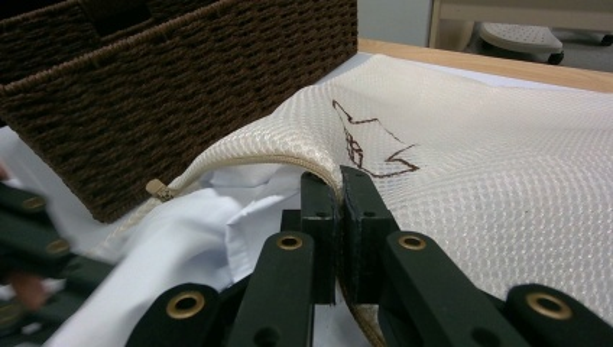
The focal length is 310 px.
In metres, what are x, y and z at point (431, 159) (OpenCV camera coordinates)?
(0.097, -0.011, 0.239)

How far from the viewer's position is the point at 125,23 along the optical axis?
43.3 cm

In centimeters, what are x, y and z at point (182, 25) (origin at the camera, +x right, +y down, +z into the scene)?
(-9.4, -11.5, 24.0)

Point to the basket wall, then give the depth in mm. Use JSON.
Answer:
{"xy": [166, 87], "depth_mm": 251}

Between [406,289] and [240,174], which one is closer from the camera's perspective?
[406,289]

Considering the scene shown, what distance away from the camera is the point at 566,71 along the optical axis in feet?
1.158

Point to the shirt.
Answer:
(179, 223)

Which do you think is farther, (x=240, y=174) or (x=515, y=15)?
(x=515, y=15)

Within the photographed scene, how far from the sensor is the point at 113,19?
422 millimetres

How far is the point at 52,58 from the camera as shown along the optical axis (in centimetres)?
39.5

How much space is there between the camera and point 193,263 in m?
0.109

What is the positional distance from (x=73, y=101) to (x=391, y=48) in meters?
0.389

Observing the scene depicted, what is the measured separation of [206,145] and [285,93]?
110 millimetres

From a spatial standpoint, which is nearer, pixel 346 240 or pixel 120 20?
pixel 346 240

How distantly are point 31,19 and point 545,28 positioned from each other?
6.350 feet

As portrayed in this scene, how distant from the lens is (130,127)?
0.793 ft

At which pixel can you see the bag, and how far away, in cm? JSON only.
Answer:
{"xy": [253, 159], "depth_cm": 11.8}

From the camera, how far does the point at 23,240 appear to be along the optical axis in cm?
11.4

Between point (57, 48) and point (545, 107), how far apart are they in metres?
0.551

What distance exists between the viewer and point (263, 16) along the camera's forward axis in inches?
11.53
